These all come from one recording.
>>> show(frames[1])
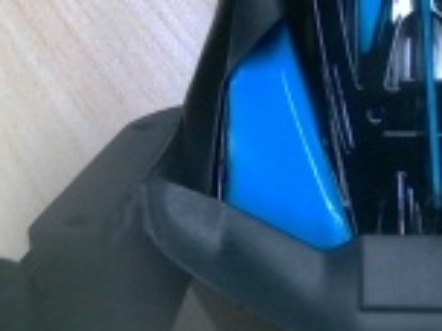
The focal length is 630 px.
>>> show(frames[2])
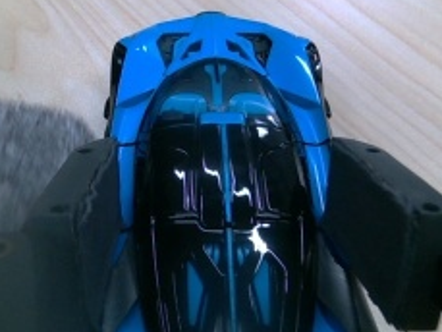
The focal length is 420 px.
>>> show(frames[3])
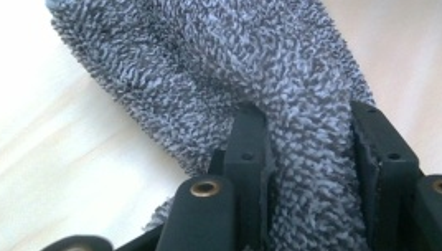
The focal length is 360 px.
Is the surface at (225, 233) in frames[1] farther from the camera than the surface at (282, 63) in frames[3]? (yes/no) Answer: No.
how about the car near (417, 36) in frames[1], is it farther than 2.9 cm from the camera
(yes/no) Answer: Yes.
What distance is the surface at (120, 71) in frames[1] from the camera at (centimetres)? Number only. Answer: 12.7
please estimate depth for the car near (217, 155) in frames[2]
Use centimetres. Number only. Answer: 8.7
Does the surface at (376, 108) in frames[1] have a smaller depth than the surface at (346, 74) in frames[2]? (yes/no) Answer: Yes.
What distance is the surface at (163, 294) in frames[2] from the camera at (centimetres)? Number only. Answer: 7.7
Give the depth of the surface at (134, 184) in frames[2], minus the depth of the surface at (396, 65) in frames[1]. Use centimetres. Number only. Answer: 2.1
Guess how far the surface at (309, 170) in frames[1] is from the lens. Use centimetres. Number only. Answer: 7.2
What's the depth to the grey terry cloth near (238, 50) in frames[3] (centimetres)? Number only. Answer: 9.4
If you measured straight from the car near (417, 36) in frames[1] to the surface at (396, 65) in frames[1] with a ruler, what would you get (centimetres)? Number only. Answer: 0.4
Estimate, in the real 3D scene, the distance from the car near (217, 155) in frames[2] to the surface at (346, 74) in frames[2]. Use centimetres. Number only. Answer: 9.7
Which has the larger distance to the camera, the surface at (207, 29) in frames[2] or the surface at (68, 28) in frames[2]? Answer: surface at (68, 28) in frames[2]
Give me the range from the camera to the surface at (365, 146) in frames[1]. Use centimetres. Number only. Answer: 7.1
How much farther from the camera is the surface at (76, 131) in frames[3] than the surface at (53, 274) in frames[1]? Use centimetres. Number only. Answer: 7.6
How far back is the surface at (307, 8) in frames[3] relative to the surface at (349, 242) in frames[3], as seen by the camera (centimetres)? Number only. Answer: 3.5
